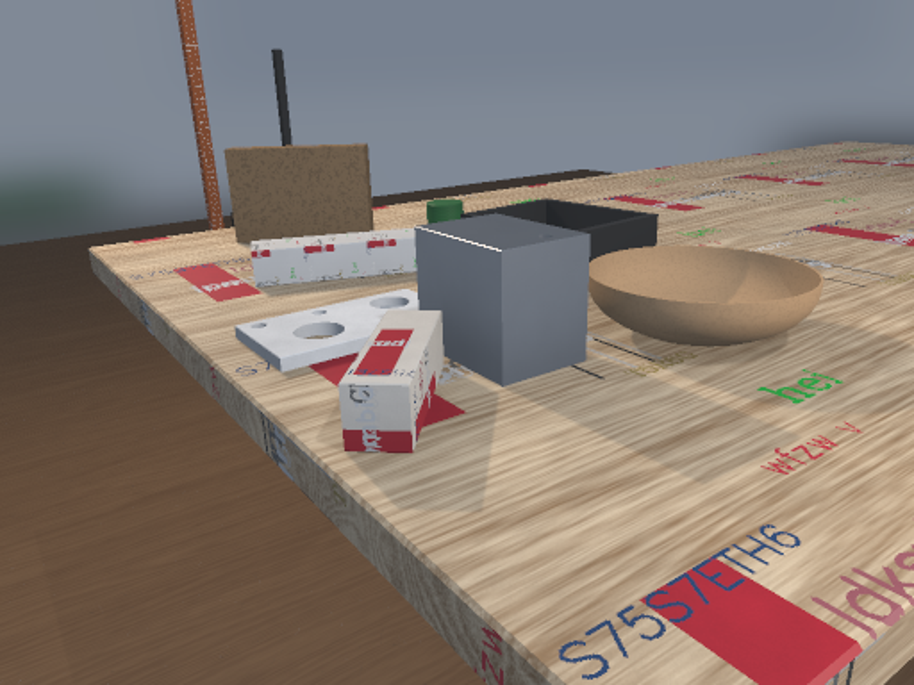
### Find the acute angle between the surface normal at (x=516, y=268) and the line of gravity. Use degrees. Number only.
90

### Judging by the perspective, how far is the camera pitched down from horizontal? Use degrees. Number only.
20

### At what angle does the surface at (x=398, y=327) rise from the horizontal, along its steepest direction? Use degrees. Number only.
0

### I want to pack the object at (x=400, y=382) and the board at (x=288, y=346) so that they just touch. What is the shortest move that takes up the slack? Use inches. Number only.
1.3

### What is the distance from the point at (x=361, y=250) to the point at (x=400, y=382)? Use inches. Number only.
12.7

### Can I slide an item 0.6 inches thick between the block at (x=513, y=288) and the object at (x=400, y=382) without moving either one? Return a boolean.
False

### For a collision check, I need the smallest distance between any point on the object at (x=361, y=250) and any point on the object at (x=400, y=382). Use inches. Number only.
8.3

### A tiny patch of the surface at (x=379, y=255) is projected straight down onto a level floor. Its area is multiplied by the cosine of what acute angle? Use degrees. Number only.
90

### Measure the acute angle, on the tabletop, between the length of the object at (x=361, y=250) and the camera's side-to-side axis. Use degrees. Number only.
15

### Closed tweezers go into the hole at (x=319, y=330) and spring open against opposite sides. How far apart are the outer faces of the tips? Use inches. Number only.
1.3

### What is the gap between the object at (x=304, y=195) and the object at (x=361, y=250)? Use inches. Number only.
4.0

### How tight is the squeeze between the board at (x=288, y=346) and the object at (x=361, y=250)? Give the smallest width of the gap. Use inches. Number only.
3.2

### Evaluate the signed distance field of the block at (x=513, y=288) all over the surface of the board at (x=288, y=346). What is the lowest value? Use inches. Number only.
0.5

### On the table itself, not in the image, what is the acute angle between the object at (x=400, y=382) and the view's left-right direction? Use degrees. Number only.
83

